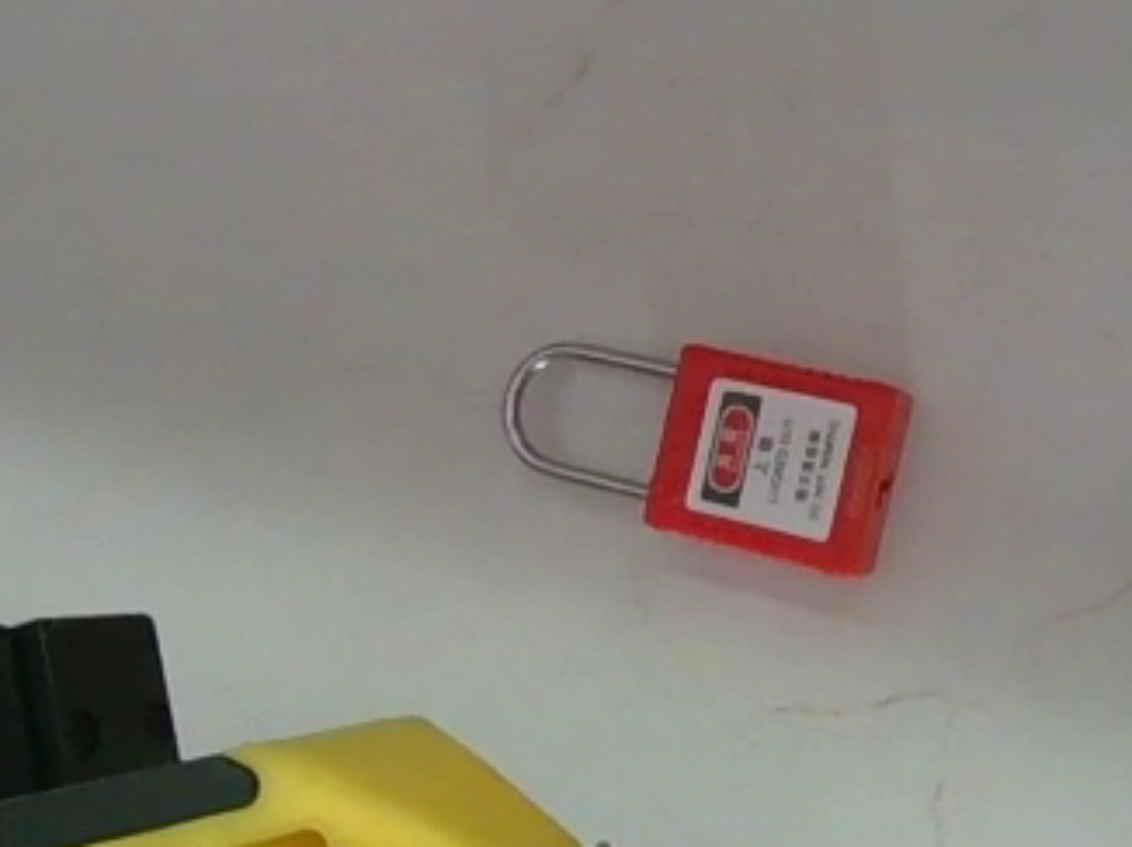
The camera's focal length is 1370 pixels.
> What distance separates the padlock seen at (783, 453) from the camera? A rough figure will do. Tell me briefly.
The depth is 27 cm.
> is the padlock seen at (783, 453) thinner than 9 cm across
Yes
